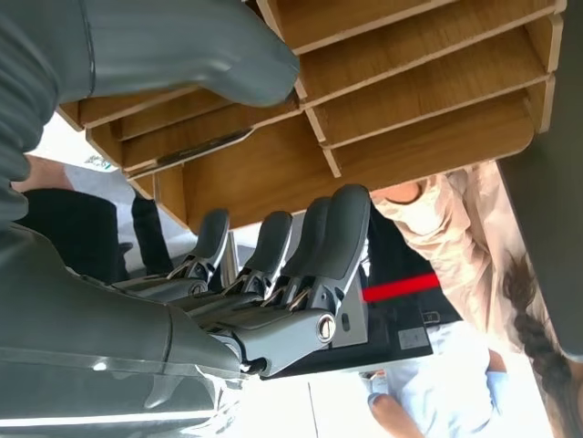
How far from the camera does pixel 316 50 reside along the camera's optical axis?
17.1 centimetres

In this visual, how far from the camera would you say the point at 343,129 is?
0.19 meters

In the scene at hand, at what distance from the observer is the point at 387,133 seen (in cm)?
20.6

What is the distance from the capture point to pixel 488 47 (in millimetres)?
172

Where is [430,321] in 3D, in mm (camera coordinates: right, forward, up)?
(395, 1111, -292)

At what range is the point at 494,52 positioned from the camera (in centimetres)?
17.1

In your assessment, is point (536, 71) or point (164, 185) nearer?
point (536, 71)

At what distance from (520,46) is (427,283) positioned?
43.43 inches

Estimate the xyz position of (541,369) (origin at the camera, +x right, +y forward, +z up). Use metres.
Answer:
(0.451, 0.698, -0.271)

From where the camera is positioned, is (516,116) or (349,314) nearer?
(516,116)

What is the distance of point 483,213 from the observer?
72.4 cm

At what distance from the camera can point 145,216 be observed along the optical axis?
84.14 inches

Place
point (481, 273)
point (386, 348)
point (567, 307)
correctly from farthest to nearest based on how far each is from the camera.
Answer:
point (386, 348) > point (481, 273) > point (567, 307)

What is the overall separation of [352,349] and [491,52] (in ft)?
3.09

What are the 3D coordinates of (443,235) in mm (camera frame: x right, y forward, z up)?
(270, 698, -30)

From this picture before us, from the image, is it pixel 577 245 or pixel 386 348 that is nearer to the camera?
pixel 577 245

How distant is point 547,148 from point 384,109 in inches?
3.24

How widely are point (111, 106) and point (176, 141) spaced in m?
0.03

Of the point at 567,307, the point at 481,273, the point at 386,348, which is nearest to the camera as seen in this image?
the point at 567,307

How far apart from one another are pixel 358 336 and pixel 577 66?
90.7 centimetres

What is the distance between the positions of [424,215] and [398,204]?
0.07 metres

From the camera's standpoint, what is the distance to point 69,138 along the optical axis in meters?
0.30

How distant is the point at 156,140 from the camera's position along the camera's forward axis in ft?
0.64
